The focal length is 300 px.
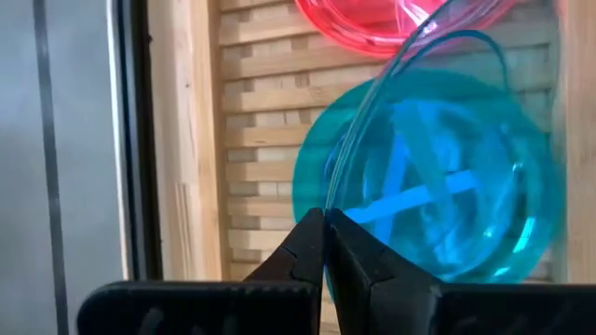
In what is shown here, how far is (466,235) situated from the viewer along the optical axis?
0.550ft

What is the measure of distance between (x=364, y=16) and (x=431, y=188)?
4.94 inches

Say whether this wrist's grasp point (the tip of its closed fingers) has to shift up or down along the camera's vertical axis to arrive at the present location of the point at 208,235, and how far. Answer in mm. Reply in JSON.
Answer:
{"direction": "down", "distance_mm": 32}

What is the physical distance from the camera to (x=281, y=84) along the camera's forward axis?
0.224 meters

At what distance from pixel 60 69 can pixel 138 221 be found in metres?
1.264

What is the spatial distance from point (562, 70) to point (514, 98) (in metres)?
0.030

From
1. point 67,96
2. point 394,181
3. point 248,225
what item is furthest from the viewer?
point 67,96

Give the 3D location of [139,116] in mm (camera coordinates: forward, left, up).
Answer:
(247, 133, 44)

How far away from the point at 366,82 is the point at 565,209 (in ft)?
0.461

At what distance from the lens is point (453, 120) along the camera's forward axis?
160mm

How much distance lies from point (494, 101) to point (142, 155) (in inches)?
10.04

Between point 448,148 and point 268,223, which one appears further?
point 268,223

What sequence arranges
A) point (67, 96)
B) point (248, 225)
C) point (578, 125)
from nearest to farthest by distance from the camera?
point (578, 125), point (248, 225), point (67, 96)

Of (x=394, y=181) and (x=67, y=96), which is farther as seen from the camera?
(x=67, y=96)

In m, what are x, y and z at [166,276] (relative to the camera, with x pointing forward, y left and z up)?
(0.266, 0.118, -0.095)

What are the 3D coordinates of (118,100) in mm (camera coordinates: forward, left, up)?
(250, 151, 58)

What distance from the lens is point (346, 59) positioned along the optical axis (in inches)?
8.23

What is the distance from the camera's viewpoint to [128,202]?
25.5 cm

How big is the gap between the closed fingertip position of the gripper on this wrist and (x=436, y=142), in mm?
84

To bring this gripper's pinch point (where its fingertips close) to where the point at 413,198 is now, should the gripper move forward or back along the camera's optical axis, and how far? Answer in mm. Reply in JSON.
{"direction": "forward", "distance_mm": 47}

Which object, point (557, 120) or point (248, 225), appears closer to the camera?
point (557, 120)

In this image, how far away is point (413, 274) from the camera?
61 millimetres

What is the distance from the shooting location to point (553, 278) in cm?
18.4

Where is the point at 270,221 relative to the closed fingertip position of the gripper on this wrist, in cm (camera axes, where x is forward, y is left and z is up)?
(12.5, 3.3, -2.0)

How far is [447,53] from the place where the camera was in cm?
17.8

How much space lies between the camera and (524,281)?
189mm

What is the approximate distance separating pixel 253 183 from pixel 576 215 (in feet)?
0.676
